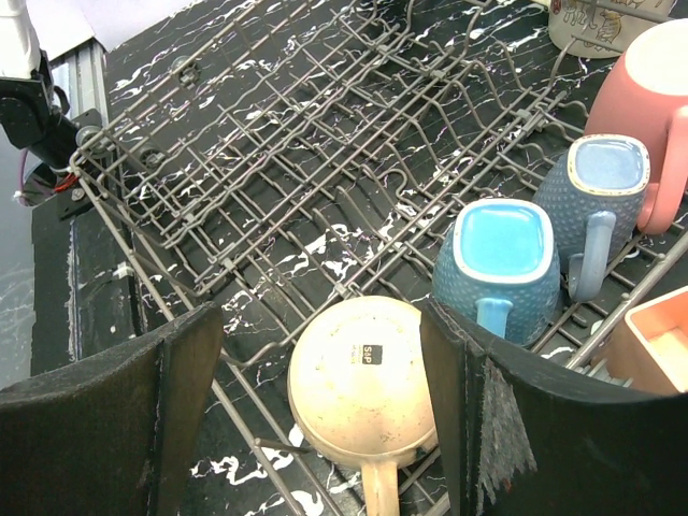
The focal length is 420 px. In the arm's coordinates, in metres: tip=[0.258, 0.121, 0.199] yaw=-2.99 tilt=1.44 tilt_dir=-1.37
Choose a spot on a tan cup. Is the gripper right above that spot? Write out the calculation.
Tan cup: at (359, 397)
Where the gripper would land: (371, 373)
Error right in the image ≈ -0.007 m
Error up in the image ≈ -0.011 m
Image right, in the arm's axes = (cos(yaw), sin(yaw)) = (cos(-2.99), sin(-2.99)) = (-0.989, -0.151)
Image up, in the arm's axes = (-sin(yaw), cos(yaw)) = (0.151, -0.989)
Move = error right × image right + error up × image up = -0.007 × (-0.989, -0.151) + (-0.011) × (0.151, -0.989) = (0.005, 0.012) m
Target = tip + move = (0.258, 0.121) + (0.005, 0.012) = (0.263, 0.133) m
Length of the move = √(0.005² + 0.012²) = 0.013 m
Lined up (within 0.02 m)? 0.013 < 0.02, so yes
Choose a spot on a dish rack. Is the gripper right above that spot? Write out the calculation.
Dish rack: at (292, 172)
Where the gripper would land: (371, 373)
Error right in the image ≈ -0.091 m
Error up in the image ≈ 0.239 m
Image right, in the arm's axes = (cos(yaw), sin(yaw)) = (cos(-2.99), sin(-2.99)) = (-0.989, -0.151)
Image up, in the arm's axes = (-sin(yaw), cos(yaw)) = (0.151, -0.989)
Move = error right × image right + error up × image up = -0.091 × (-0.989, -0.151) + 0.239 × (0.151, -0.989) = (0.126, -0.223) m
Target = tip + move = (0.258, 0.121) + (0.126, -0.223) = (0.384, -0.102) m
Length of the move = √(0.126² + (-0.223)²) = 0.256 m
Lined up (within 0.02 m)? 0.256 ≥ 0.02, so no
